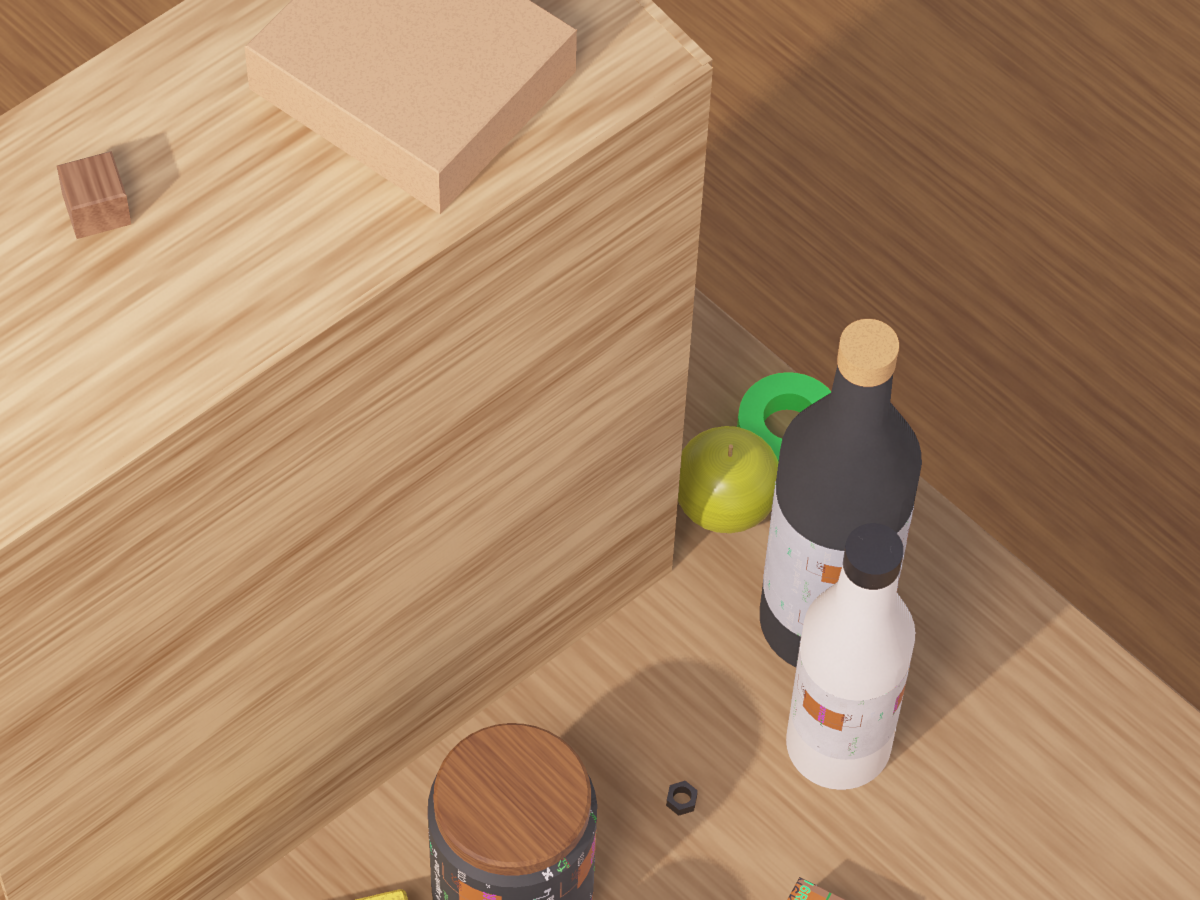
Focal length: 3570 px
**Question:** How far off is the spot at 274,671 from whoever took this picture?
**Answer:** Roughly 1.80 m

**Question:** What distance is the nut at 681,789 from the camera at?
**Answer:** Roughly 2.01 m

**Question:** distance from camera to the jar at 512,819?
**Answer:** Roughly 1.86 m

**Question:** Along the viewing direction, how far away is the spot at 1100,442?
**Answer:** Roughly 3.09 m

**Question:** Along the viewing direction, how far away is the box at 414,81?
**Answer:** Roughly 1.60 m

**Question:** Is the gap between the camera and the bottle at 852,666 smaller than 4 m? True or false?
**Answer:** True

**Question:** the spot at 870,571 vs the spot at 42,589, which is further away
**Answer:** The spot at 870,571

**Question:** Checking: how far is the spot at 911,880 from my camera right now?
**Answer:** Roughly 1.99 m

